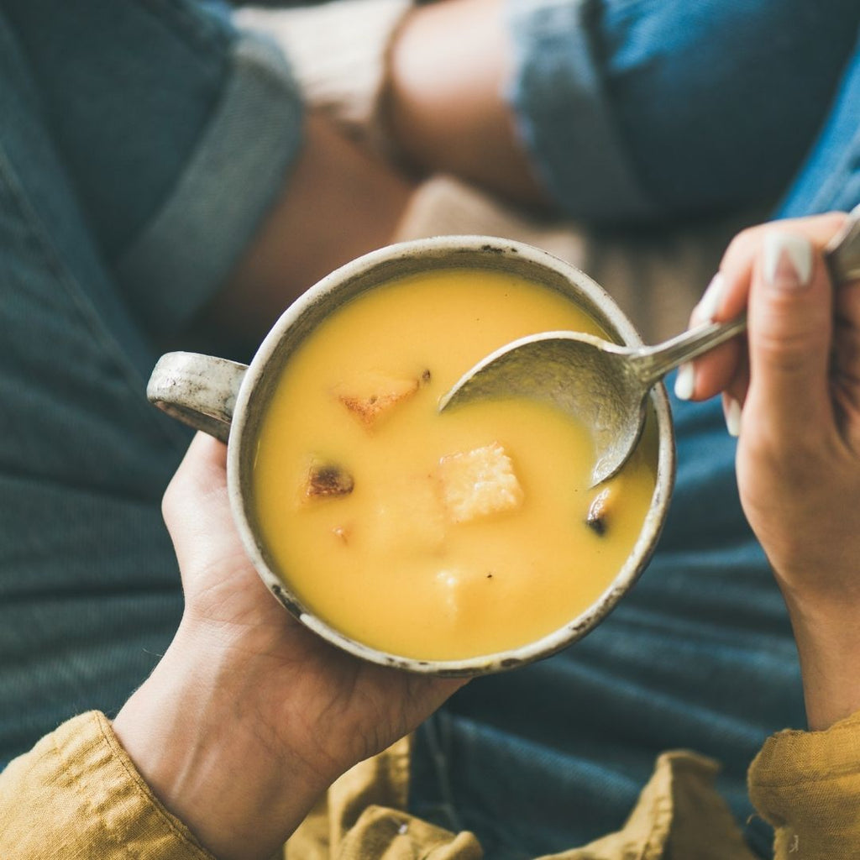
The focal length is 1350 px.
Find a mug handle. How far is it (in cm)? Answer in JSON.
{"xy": [197, 390], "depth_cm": 36.0}
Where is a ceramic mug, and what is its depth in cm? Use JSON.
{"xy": [250, 390], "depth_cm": 36.0}
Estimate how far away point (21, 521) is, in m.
0.48
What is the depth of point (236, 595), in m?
0.39
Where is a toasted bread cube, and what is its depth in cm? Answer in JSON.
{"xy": [378, 394], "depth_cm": 37.1}
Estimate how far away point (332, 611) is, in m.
0.36
